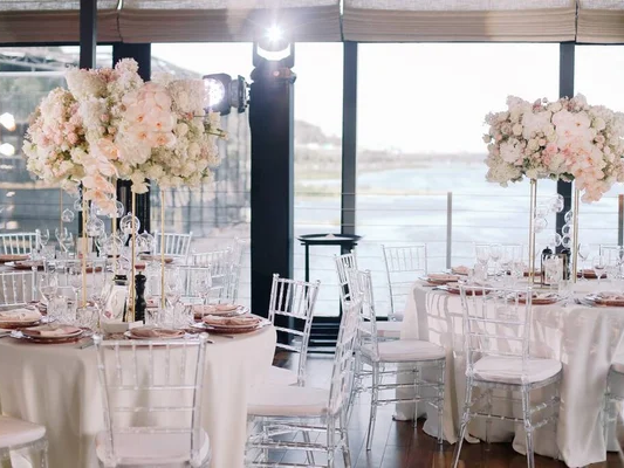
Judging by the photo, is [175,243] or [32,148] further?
[175,243]

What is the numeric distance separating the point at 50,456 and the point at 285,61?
4.68 metres

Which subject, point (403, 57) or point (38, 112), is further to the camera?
point (403, 57)

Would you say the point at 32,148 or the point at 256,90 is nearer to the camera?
the point at 32,148

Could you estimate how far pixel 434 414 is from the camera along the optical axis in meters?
5.44

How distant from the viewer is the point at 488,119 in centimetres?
547

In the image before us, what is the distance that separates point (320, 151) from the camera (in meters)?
12.6

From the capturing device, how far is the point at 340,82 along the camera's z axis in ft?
26.8

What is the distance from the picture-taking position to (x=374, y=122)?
10.1 meters

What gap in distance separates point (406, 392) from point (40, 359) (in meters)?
2.73

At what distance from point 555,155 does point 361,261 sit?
8.84m

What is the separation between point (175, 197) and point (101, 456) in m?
5.64

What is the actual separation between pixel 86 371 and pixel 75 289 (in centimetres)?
79

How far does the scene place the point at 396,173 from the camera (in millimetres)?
14765

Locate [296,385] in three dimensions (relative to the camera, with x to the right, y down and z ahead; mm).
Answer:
(-74, 736, 4609)

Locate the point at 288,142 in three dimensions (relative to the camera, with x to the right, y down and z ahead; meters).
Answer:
(-0.19, -0.75, 7.75)

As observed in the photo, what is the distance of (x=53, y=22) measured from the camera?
26.2 ft

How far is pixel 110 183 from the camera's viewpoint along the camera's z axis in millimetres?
3906

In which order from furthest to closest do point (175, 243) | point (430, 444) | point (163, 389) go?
point (175, 243), point (430, 444), point (163, 389)

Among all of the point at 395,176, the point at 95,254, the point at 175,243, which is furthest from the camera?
the point at 395,176

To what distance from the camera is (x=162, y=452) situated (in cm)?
344

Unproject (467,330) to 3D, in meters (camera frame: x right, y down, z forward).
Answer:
(0.79, 0.49, 4.84)

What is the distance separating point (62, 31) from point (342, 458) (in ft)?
15.4
